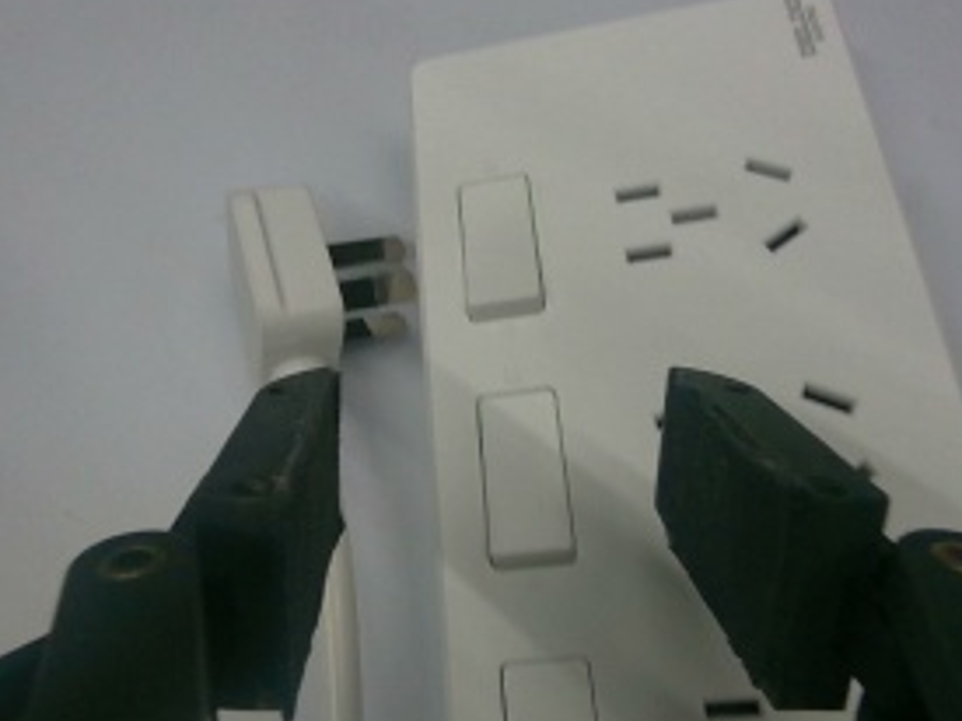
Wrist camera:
Q1. What's the minimum gripper opening that fits around the switch at (501, 264)?
A1. 1.3 centimetres

Q2. Depth estimate for the switch at (501, 264), please.
A2. 14.2 centimetres

Q3. How far does the camera sit from the power strip at (662, 232)?
A3. 13.8 centimetres

